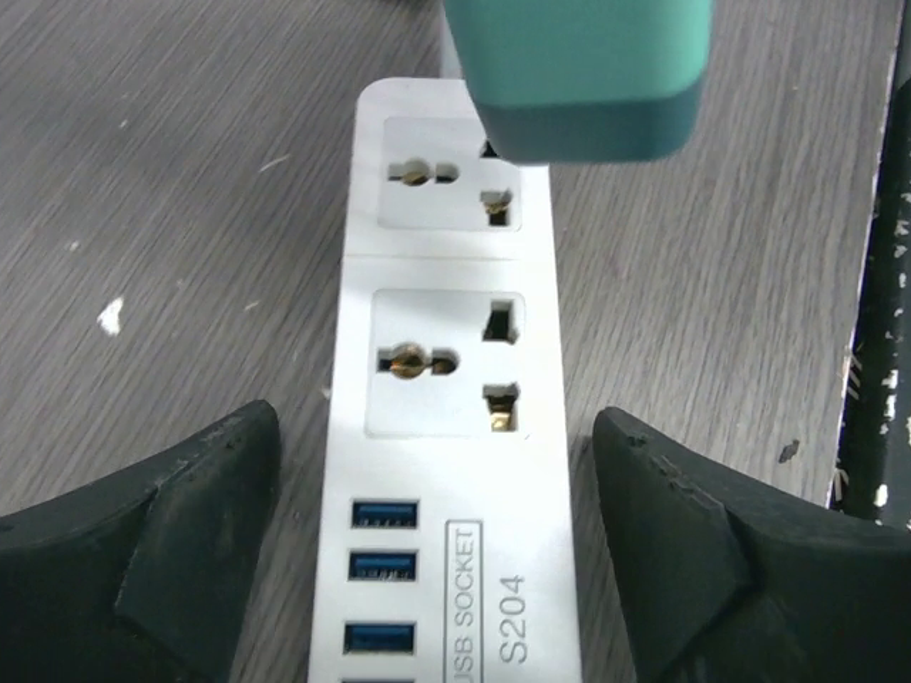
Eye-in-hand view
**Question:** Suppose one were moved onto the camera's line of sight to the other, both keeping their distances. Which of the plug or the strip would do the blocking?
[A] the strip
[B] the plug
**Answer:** B

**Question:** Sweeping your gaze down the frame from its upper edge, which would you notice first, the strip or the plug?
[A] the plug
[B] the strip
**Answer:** A

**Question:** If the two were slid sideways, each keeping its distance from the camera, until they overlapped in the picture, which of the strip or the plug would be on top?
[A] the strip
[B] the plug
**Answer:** B

